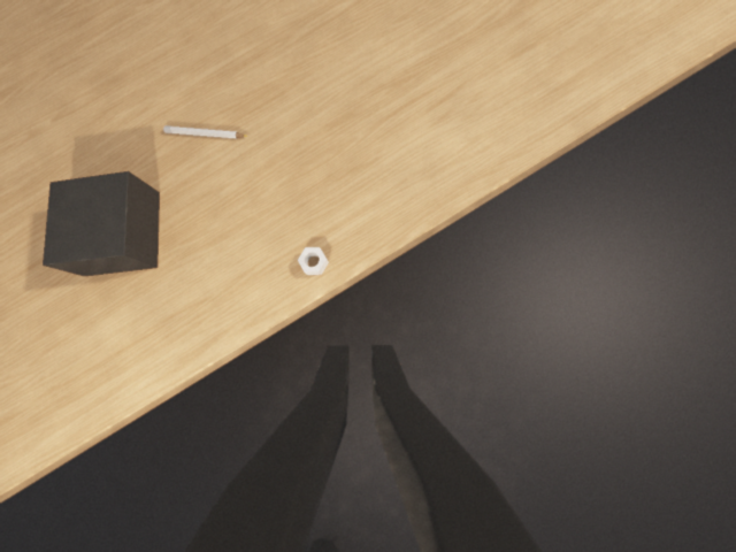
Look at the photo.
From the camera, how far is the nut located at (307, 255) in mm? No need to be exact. 424 mm
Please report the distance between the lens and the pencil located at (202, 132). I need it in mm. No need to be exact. 472 mm
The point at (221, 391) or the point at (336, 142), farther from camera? the point at (221, 391)
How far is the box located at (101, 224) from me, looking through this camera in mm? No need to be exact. 405 mm
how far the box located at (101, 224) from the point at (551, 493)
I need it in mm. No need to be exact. 1152 mm
